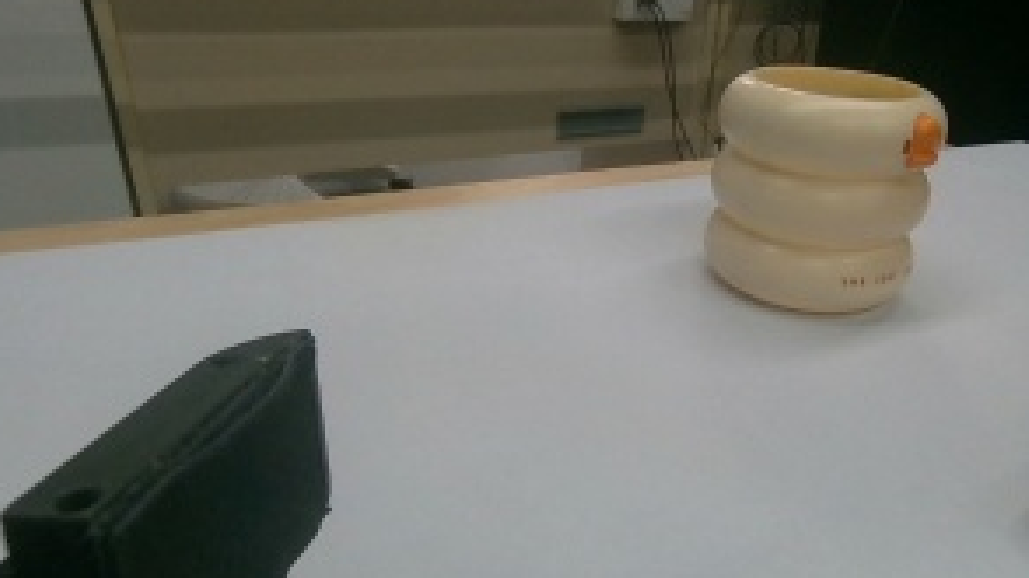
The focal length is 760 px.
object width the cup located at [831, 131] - 9.7 centimeters.
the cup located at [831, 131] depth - 31.5 centimeters.
